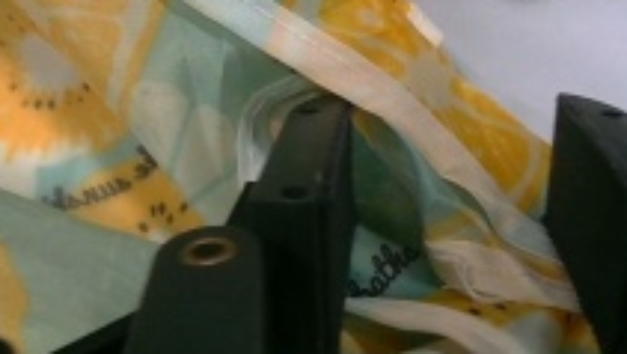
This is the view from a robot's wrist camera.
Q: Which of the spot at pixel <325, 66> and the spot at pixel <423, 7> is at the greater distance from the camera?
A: the spot at pixel <423, 7>
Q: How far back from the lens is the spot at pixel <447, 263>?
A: 8.9 cm
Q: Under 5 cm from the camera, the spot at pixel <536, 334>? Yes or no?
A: no
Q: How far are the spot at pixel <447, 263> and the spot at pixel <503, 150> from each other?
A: 2.0 cm
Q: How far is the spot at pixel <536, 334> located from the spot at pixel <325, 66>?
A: 4.6 cm
